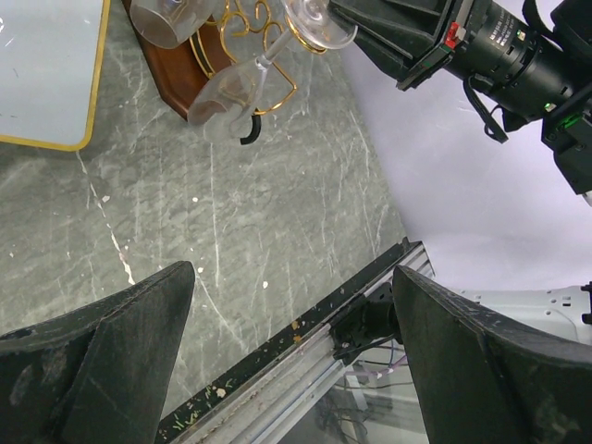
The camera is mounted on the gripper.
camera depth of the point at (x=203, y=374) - 44.6 centimetres.
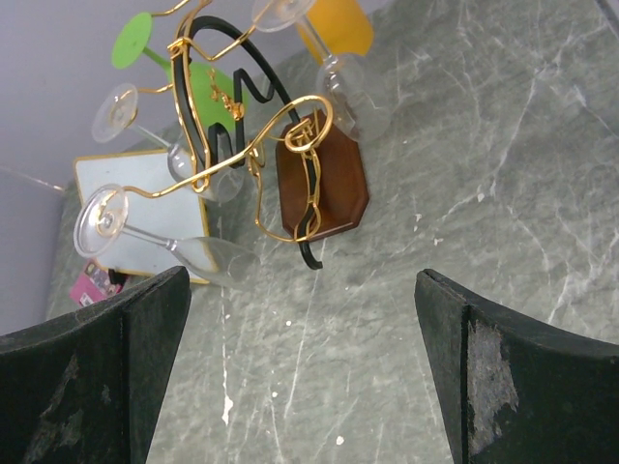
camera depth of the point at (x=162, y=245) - 39.8 centimetres.
